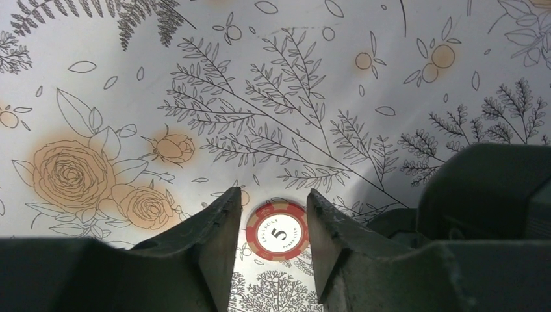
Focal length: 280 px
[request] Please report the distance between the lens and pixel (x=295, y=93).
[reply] about 143 millimetres
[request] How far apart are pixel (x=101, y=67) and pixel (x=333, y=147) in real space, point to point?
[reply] about 123 millimetres
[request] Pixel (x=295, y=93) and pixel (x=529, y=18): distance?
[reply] about 125 millimetres
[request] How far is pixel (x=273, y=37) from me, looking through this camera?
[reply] about 134 millimetres
